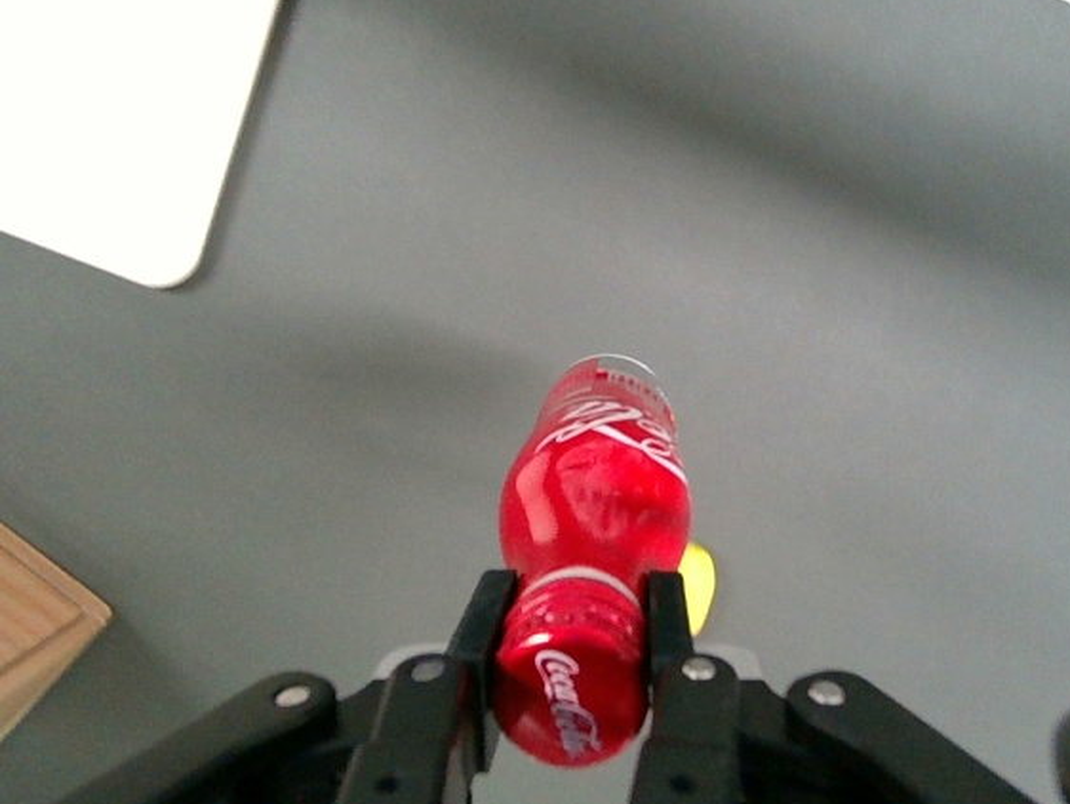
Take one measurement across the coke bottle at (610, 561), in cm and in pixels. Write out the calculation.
Actual span ≈ 3.6 cm
Opposite edges: (505, 557), (676, 564)
Apparent span = √((676 - 505)² + (564 - 557)²) = 171 px
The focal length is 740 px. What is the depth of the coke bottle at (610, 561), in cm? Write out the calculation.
Depth = focal length × actual span / apparent span = 740 × 3.6 / 171 = 15.6 cm
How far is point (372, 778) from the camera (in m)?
0.080
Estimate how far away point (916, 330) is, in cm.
56.9
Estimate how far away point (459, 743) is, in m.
0.104
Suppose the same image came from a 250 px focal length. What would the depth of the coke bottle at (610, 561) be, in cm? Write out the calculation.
Depth = focal length × actual span / apparent span = 250 × 3.6 / 171 = 5.3 cm
